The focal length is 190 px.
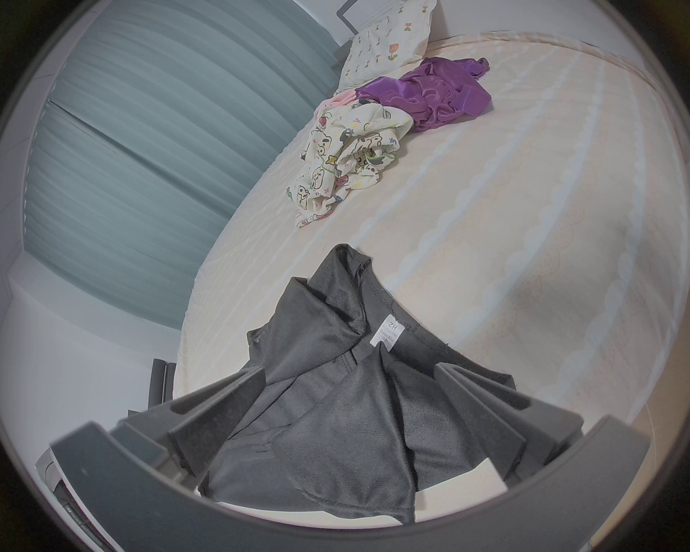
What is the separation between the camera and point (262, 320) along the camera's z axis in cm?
29.9

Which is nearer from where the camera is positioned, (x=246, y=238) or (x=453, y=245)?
(x=453, y=245)

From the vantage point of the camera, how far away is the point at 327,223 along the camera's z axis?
0.287 metres

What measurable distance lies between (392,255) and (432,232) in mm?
46

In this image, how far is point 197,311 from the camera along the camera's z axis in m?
0.723

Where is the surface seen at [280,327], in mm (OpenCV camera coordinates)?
(-79, 62, 218)

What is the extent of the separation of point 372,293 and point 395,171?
179 millimetres

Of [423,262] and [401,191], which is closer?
[423,262]

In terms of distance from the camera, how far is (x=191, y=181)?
1081 millimetres

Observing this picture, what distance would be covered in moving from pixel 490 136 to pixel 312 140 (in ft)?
0.940

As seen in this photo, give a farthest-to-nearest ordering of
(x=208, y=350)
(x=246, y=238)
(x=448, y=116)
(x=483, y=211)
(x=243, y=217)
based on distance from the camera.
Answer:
1. (x=243, y=217)
2. (x=246, y=238)
3. (x=208, y=350)
4. (x=448, y=116)
5. (x=483, y=211)

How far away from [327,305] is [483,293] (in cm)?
14.4

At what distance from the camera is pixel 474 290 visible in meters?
0.125

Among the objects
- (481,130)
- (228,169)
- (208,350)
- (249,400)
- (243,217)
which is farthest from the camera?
(228,169)

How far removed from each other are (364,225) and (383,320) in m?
0.123

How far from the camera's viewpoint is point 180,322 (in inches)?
71.64

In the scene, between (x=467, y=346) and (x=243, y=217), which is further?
(x=243, y=217)

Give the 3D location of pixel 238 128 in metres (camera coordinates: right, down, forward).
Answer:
(-0.765, -1.058, 1.003)

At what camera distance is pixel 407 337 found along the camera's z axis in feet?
0.478

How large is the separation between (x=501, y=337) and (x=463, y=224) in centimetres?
10.2

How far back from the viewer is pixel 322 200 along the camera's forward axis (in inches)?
11.39

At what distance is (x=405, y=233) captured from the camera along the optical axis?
0.618 ft

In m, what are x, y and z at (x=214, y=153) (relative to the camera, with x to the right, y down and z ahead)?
(-0.961, -0.899, 1.040)
